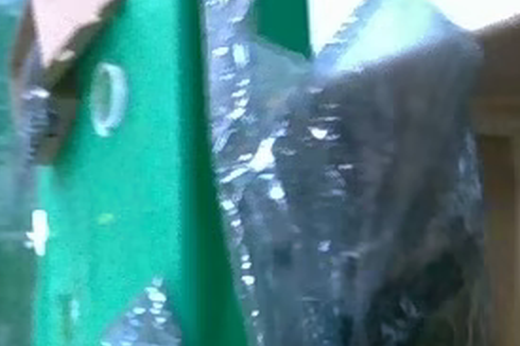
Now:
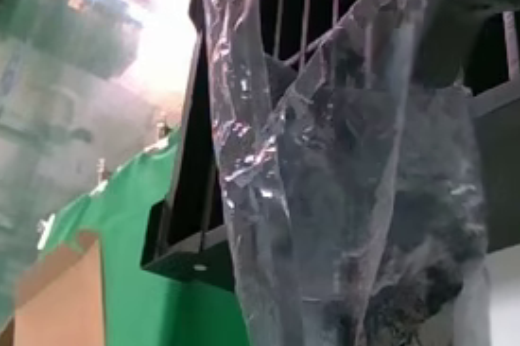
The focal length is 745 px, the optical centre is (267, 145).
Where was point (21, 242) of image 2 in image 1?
out of view
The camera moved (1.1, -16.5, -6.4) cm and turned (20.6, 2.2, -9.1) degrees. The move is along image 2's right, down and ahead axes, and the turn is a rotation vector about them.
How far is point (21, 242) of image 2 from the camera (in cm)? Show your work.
In image 1: out of view, so can't triangulate
Depth by eye ≈ 431.2 cm
